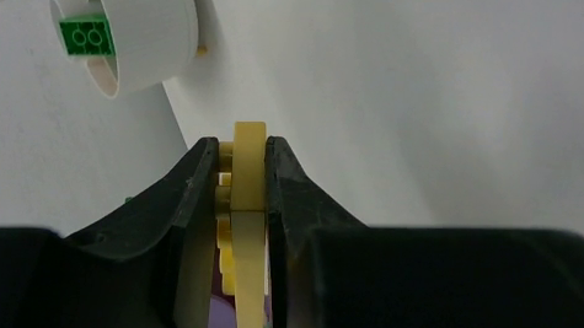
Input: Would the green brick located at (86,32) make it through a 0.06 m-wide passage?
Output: yes
